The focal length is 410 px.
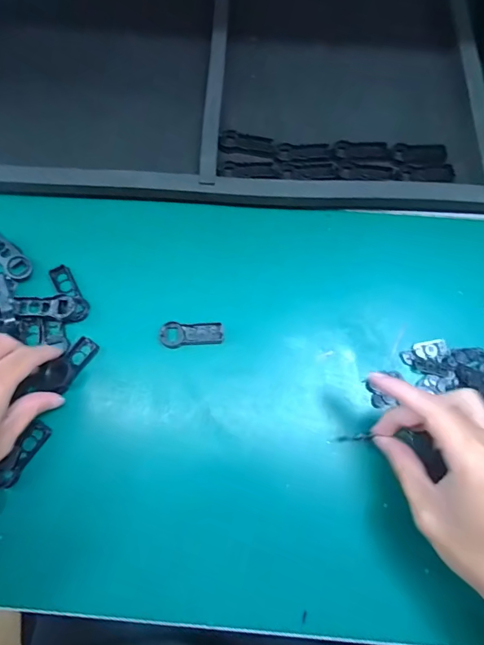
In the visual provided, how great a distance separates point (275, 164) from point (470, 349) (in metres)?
0.24

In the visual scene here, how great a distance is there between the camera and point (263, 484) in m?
0.33

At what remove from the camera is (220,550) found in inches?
12.41

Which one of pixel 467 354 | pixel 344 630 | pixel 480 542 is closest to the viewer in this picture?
pixel 480 542

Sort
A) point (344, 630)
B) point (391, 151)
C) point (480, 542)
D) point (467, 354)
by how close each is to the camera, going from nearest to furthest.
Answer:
point (480, 542) < point (344, 630) < point (467, 354) < point (391, 151)

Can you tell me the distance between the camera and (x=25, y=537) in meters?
0.31

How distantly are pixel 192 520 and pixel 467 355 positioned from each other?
0.870 ft

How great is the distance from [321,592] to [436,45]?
532 mm

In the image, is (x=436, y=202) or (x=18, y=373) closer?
(x=18, y=373)

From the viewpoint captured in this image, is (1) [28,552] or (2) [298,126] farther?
(2) [298,126]

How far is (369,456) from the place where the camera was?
1.100ft

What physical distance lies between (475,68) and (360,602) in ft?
1.67

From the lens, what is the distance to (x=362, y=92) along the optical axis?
0.43m

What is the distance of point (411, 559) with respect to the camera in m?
0.32

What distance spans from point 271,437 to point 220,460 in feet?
0.15

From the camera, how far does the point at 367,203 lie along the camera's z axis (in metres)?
0.39

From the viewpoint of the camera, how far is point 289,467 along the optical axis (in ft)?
1.09

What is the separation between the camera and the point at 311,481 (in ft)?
1.08

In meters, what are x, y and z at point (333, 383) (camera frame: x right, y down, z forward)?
(0.077, 0.052, 0.354)

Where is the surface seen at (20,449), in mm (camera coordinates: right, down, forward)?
(-177, 100, 317)

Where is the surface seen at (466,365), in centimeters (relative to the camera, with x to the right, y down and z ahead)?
(18.9, 3.6, 35.7)

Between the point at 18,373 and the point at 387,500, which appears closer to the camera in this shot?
the point at 18,373

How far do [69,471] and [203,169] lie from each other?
28.9 cm
